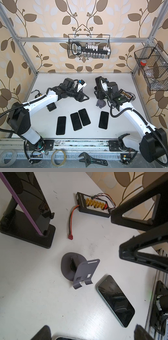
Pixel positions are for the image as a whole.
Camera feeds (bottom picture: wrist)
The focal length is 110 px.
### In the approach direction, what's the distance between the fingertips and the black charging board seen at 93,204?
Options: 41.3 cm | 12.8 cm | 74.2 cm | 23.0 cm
41.3 cm

